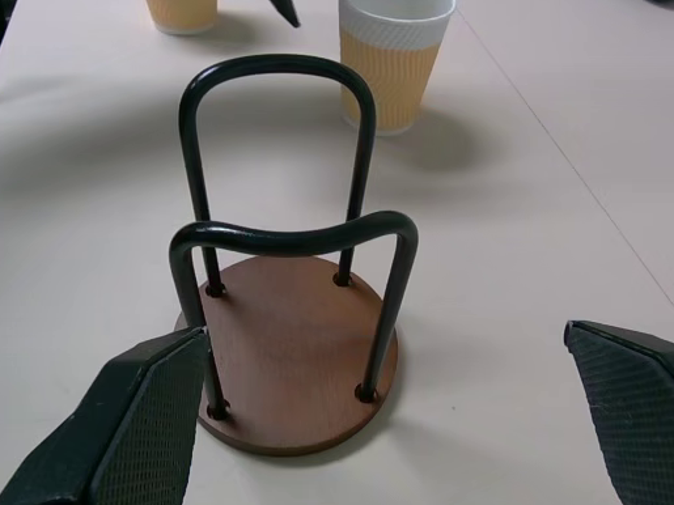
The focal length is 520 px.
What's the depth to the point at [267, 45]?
Depth: 0.431 m.
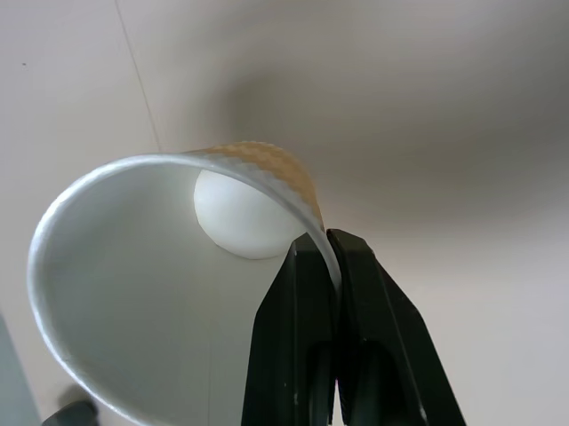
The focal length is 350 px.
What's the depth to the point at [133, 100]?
Depth: 0.278 m.
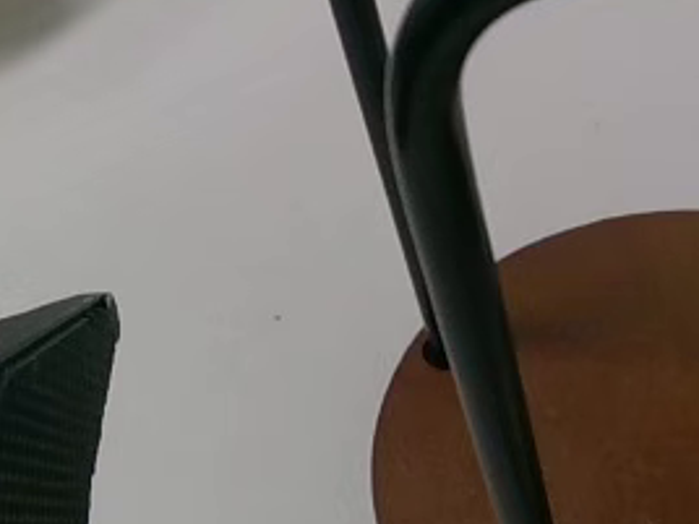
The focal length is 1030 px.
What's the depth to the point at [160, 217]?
Depth: 0.253 m.
